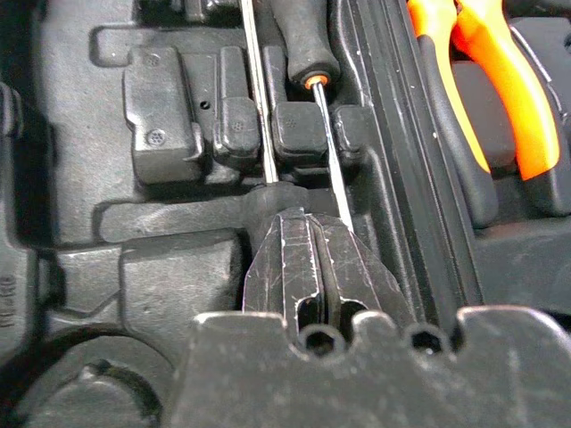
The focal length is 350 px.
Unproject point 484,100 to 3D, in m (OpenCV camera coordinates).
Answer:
(0.080, -0.044, 0.143)

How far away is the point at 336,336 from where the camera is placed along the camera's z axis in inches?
2.58

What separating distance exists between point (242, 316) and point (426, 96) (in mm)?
97

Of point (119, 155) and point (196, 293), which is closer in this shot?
point (196, 293)

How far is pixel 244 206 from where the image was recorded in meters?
0.12

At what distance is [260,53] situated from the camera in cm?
13.5

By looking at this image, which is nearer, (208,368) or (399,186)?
(208,368)

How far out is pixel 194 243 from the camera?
0.333ft

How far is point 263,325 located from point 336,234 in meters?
0.03

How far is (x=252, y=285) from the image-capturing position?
2.83 inches

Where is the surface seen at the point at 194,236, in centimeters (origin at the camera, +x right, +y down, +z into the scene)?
(-2.6, 0.8, 10.6)

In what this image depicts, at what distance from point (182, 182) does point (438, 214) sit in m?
0.08

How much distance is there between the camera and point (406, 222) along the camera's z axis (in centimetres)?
11.1

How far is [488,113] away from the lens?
14.1cm

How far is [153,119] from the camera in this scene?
0.368 feet

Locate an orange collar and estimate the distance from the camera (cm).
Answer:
[317,81], 13.3 cm

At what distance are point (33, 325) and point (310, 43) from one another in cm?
12.4

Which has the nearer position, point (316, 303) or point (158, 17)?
point (316, 303)
